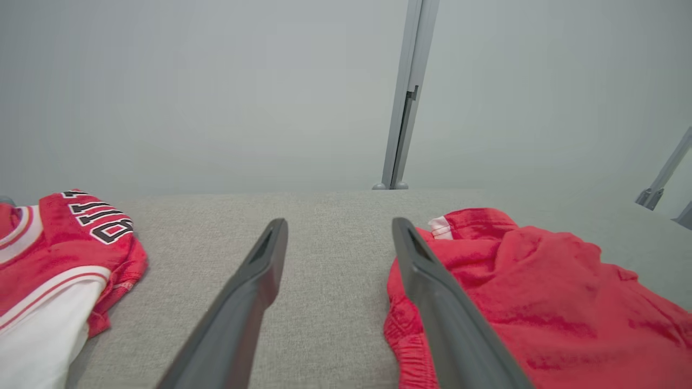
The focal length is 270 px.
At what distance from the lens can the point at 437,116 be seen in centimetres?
71.4

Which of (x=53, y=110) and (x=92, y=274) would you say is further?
(x=53, y=110)

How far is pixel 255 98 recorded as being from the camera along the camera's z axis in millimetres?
608

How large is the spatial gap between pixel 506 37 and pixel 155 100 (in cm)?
83.2

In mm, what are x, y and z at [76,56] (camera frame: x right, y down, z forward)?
(-549, -304, 506)

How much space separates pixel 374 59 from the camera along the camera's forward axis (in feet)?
1.982

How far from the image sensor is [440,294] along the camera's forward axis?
0.230 ft

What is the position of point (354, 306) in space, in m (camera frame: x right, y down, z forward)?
(0.008, 0.090, 0.236)

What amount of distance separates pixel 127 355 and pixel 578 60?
1.041m

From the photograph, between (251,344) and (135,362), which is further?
(135,362)

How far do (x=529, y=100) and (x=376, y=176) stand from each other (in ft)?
1.538

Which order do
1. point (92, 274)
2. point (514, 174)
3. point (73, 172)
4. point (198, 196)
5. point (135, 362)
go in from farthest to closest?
point (514, 174) > point (73, 172) > point (198, 196) > point (92, 274) > point (135, 362)

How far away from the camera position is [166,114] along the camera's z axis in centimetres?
59.4

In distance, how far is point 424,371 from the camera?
142 millimetres

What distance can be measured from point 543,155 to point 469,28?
1.534ft

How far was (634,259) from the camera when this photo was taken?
0.324 m

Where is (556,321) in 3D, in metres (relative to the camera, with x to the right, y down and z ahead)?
(0.162, 0.090, 0.197)

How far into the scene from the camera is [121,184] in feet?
2.158

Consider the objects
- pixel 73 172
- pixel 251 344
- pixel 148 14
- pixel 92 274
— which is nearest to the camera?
pixel 251 344

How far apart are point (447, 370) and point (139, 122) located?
762 millimetres

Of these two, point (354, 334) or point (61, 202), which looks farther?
point (61, 202)

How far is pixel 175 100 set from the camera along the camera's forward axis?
1.913 feet
